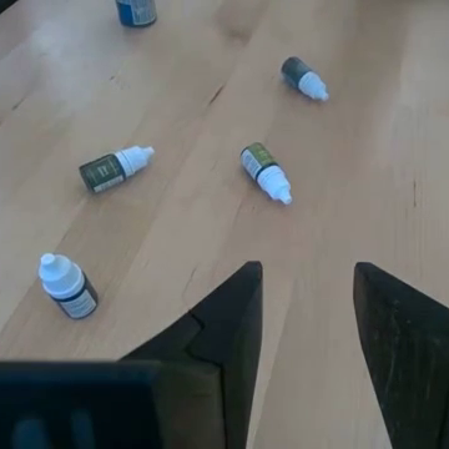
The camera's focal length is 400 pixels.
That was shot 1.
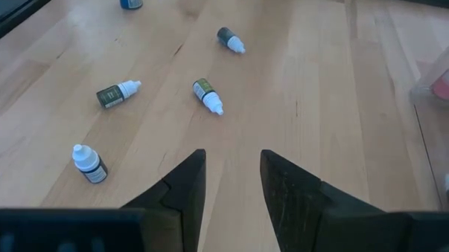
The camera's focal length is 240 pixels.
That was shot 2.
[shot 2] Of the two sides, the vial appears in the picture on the left.
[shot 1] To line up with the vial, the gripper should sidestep left.
